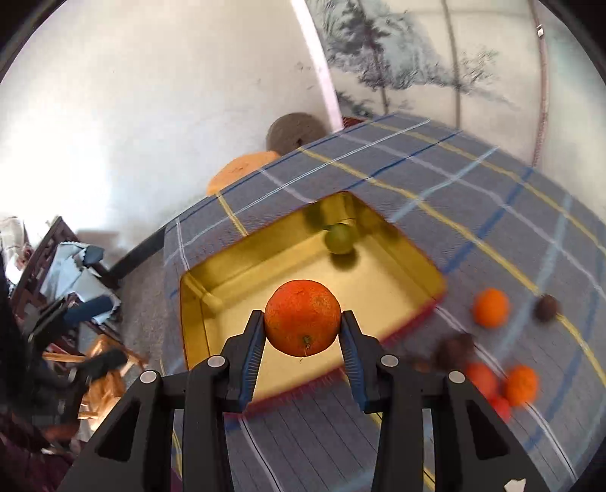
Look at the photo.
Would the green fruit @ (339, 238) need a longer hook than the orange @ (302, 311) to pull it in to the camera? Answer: yes
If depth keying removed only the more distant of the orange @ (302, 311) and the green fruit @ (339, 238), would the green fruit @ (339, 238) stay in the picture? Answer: no
